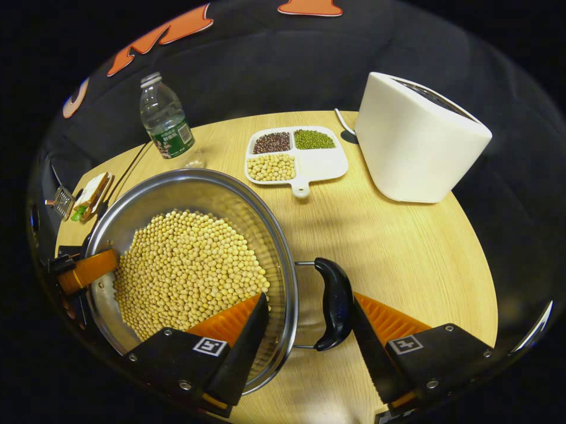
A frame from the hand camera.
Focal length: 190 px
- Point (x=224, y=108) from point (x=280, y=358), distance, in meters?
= 0.647
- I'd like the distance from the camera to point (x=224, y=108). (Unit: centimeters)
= 50.1
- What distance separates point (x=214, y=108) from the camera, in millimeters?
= 491
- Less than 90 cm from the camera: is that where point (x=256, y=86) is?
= yes
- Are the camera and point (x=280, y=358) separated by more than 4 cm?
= yes
